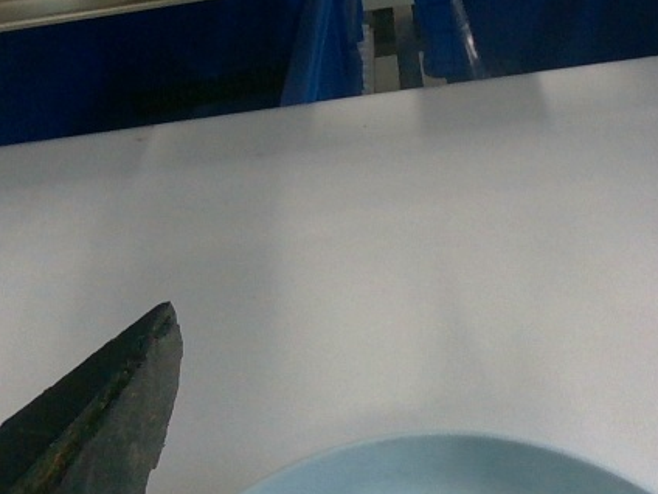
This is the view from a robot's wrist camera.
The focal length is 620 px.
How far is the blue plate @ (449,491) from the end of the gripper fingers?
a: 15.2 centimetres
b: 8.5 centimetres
b

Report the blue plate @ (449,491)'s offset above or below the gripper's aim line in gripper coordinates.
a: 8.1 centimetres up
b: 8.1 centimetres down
b

